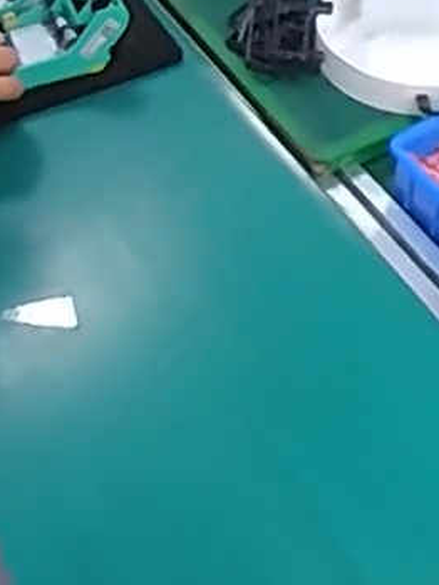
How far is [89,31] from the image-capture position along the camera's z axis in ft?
2.36

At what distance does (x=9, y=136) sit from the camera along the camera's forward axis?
733 mm

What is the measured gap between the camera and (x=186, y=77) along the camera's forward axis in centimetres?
76.3

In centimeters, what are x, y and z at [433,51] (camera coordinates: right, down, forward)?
(16.8, -18.9, 72.3)

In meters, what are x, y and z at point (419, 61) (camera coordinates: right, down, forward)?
(0.156, -0.180, 0.718)

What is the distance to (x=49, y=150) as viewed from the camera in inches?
29.15

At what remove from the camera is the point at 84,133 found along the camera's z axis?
74.4 centimetres

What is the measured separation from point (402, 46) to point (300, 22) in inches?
3.39

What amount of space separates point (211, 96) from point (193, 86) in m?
0.02

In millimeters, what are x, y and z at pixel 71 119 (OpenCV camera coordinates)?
(-119, -138, 746)

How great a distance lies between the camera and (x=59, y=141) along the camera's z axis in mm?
745

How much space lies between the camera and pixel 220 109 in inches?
31.05

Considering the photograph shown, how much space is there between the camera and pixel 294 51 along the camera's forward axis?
0.74 meters

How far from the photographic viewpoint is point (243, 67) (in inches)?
29.44
